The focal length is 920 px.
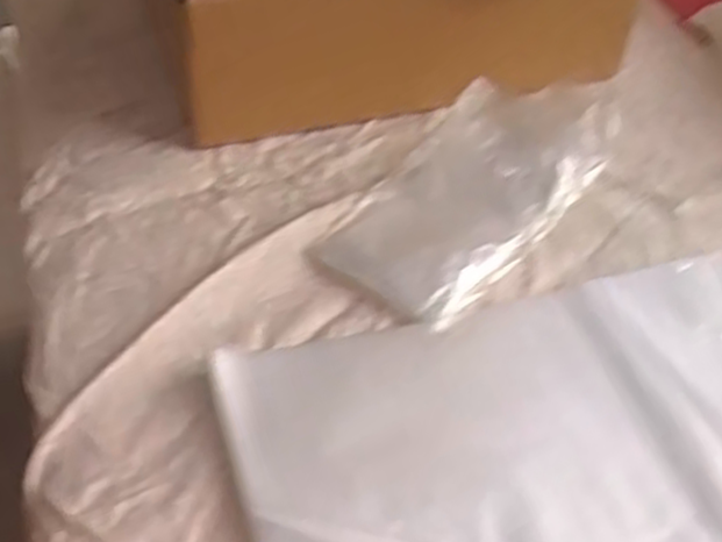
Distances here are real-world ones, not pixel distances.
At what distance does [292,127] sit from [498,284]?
0.155 metres

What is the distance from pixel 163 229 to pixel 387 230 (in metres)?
0.111

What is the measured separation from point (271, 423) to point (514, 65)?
0.831ft

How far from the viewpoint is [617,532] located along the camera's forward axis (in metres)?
0.340

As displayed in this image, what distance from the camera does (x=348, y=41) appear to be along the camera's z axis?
48.0 cm

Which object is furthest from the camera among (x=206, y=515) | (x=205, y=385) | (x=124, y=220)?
(x=124, y=220)

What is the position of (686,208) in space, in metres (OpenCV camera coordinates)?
(0.165, -0.032, 0.469)

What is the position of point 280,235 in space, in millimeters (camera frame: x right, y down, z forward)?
(-39, -17, 442)

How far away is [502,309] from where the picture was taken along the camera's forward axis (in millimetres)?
418

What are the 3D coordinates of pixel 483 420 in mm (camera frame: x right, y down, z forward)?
(49, 61, 374)

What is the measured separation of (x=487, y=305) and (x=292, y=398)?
0.103 m

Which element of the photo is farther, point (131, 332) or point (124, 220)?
point (124, 220)

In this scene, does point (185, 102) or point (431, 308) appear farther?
point (185, 102)

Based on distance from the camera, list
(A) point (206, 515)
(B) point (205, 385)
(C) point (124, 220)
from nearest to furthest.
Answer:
(A) point (206, 515) → (B) point (205, 385) → (C) point (124, 220)

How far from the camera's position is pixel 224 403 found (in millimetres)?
372

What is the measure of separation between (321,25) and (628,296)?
203 millimetres

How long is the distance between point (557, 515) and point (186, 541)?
13.8 cm

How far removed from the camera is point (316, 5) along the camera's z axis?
0.461 meters

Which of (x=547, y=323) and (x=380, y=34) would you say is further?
(x=380, y=34)

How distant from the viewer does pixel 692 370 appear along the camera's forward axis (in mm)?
391

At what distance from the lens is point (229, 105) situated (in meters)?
0.494

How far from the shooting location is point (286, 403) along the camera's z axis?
374 mm

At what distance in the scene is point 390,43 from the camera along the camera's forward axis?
1.586 ft
